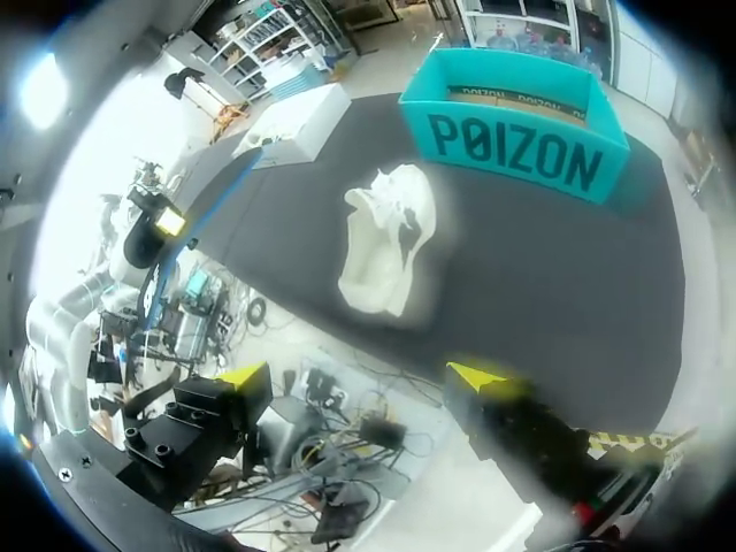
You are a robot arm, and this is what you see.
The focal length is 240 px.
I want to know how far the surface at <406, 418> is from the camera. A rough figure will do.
91 cm

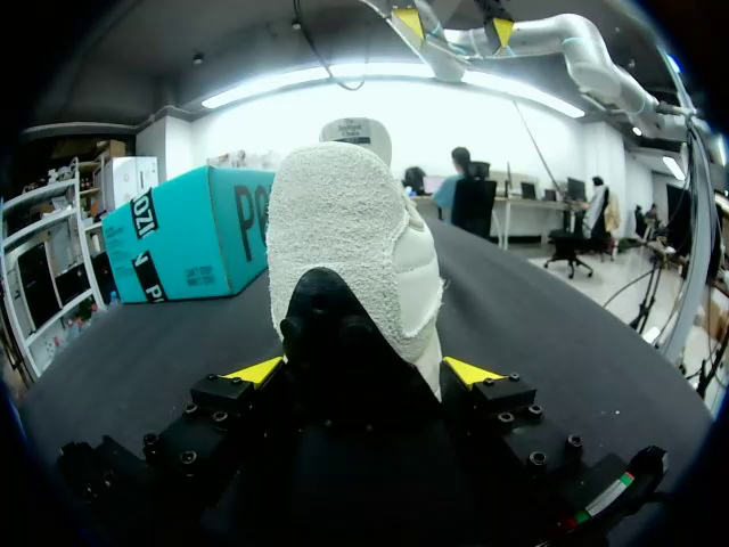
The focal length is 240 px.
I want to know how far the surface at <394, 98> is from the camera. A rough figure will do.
250 cm

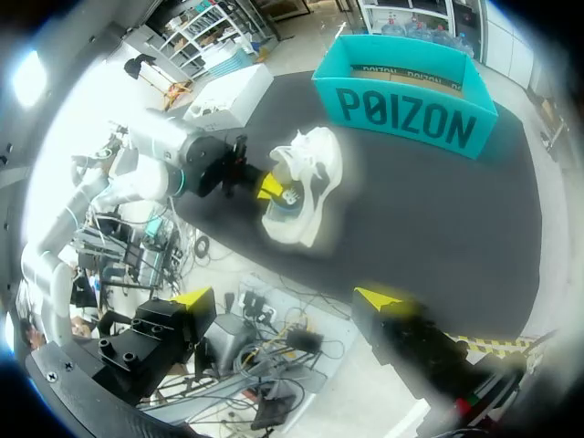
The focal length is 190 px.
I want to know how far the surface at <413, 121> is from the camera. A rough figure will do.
30 cm

